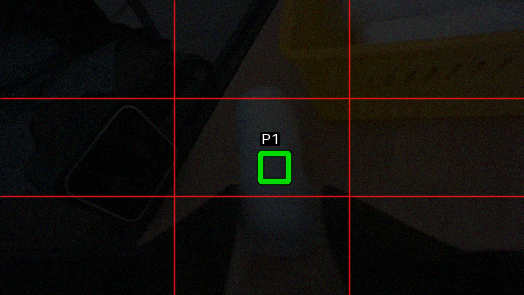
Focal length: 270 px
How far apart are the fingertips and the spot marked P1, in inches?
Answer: 0.5
